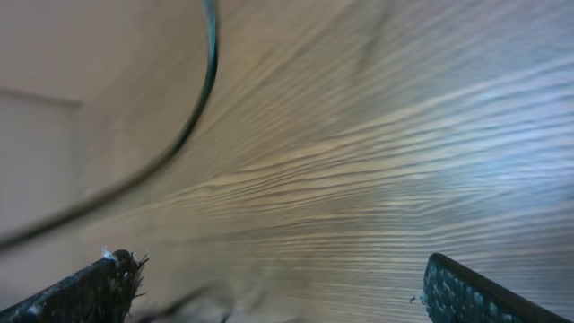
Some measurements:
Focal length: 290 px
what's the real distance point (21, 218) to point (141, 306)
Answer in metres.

0.519

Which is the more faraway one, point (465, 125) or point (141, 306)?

point (141, 306)

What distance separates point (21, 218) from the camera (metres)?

0.776

